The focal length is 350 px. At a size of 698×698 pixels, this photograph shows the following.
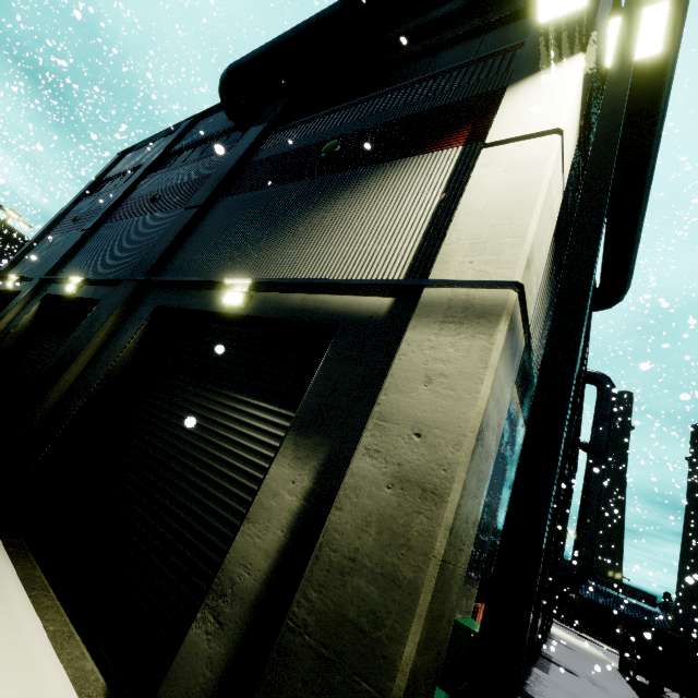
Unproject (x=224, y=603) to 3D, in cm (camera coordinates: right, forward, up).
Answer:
(-115, 321, -234)

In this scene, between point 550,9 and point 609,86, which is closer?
point 609,86

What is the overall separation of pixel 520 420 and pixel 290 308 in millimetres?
4132

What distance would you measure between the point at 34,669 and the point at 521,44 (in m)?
10.9

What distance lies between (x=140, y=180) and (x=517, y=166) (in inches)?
631

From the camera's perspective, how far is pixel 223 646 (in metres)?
3.01

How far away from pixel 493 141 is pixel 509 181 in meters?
1.02

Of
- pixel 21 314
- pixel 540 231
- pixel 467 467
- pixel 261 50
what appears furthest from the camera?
pixel 21 314

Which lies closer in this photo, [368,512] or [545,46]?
[368,512]

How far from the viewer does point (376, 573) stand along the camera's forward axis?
258 centimetres

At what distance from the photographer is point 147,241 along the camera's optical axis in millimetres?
10078

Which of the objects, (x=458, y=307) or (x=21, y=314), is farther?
(x=21, y=314)

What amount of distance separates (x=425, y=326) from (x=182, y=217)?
820 centimetres

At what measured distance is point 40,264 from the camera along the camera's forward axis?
15.2m

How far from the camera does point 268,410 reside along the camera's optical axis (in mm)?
4746

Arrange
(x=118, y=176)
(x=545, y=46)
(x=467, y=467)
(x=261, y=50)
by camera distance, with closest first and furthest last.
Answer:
(x=467, y=467)
(x=545, y=46)
(x=261, y=50)
(x=118, y=176)

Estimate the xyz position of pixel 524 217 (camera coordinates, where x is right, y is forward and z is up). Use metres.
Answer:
(1.91, 3.80, 1.43)

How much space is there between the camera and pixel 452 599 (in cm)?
286

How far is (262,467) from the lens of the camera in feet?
14.0

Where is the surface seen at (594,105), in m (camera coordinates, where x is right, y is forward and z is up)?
(6.18, 8.77, 6.12)

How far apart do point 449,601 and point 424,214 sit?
4504 mm

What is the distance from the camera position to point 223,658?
2955 mm

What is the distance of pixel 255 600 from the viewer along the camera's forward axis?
309cm
